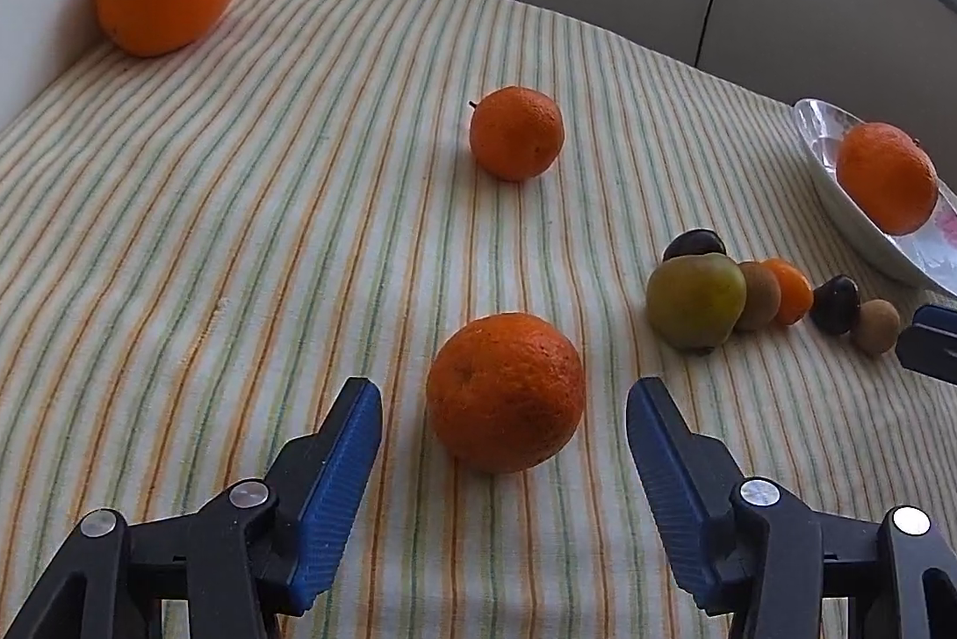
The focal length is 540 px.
### Measured side to side, is the tangerine at <507, 381> larger than 2.3cm? Write 1 for yes and 0 for no.
1

### Who's farther from the camera here, the green fruit at <693, 294> or the tangerine at <507, 381>?
green fruit

